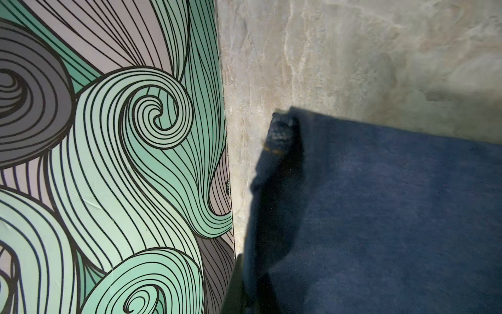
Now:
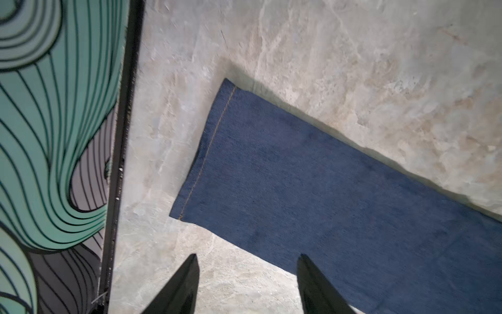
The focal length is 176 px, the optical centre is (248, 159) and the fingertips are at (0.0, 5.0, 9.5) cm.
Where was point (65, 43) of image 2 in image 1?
[195, 123]
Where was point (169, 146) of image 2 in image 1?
[249, 167]
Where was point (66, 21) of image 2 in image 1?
[194, 112]
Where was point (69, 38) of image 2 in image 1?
[197, 119]
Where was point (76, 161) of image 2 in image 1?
[209, 185]
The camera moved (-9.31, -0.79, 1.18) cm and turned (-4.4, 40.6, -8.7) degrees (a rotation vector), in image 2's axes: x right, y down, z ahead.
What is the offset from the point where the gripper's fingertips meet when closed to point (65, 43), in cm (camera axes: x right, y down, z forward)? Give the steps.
Match in image 1: (195, 123)
Lens distortion: small
With the camera's turn undone = (195, 123) rotated by (4.4, -40.6, 8.7) degrees = (-16, 46)
Shift in x = -16 − 65 = -81 px
Pixels from centre = -16 − 248 = -264 px
Depth = (focal length × move right − pixels from centre × move ahead) ÷ shift = (176 × (-9.31) − (-264) × 1.18) ÷ (-81) = (-1638.56 − (-311.52)) ÷ (-81) = -1327.04 ÷ (-81) = 16.4 cm
Right of the camera ≈ -17.1 cm
Down from the camera ≈ -10.2 cm
Offset = (right, down, depth) − fingertips = (-17.1, -10.2, 16.4) − (0.0, 5.0, 9.5) = (-17.1, -15.2, 6.9) cm
If I closed now, would that point be between the fingertips? no
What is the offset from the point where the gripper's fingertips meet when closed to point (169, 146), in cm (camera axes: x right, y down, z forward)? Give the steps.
Match in image 1: (249, 167)
Lens distortion: small
With the camera's turn undone = (249, 167) rotated by (4.4, -40.6, 8.7) degrees = (99, 141)
Shift in x = 99 − 169 = -70 px
Pixels from centre = 99 − 248 = -149 px
Depth = (focal length × move right − pixels from centre × move ahead) ÷ shift = (176 × (-9.31) − (-149) × 1.18) ÷ (-70) = (-1638.56 − (-175.82)) ÷ (-70) = -1462.74 ÷ (-70) = 20.9 cm
Right of the camera = (x − centre x) × depth ÷ focal length = (169 − 248) × 20.9 ÷ 176 = -9.4 cm
Down from the camera = (y − centre y) × depth ÷ focal length = (146 − 159) × 20.9 ÷ 176 = -1.5 cm
Offset = (right, down, depth) − fingertips = (-9.4, -1.5, 20.9) − (0.0, 5.0, 9.5) = (-9.4, -6.5, 11.4) cm
If I closed now, would that point be between the fingertips? no
